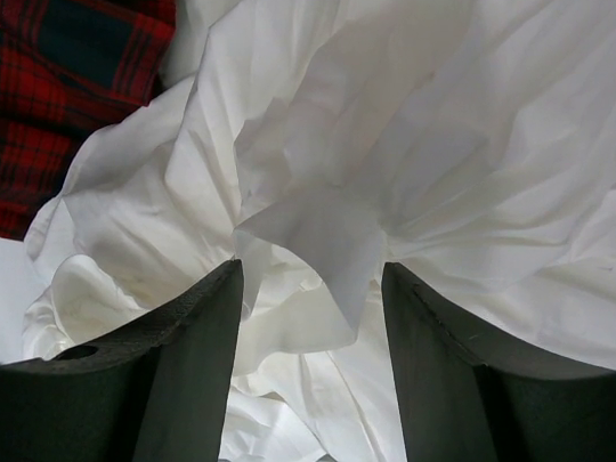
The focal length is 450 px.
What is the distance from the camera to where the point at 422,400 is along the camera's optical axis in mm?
105

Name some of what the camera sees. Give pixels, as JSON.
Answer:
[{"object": "skirt", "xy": [456, 137]}]

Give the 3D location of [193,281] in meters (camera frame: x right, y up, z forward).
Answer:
(-0.065, -0.028, 0.252)

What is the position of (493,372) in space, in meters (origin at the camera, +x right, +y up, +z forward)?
(0.027, -0.021, 0.065)

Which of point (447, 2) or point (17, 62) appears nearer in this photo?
point (447, 2)

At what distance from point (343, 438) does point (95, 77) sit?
27.4cm

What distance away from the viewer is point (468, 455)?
7.6 centimetres

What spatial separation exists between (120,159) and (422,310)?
0.265 metres

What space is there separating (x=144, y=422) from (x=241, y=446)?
0.279 m

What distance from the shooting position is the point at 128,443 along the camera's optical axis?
69 mm

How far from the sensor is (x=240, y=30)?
23.1cm

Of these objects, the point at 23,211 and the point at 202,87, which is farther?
the point at 23,211

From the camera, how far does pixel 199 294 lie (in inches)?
4.60

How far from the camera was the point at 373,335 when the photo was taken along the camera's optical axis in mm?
245

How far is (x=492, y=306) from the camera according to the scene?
0.663ft

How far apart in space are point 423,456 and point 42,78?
0.315m

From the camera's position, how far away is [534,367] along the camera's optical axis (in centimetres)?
7.1

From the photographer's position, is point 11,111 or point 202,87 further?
point 11,111
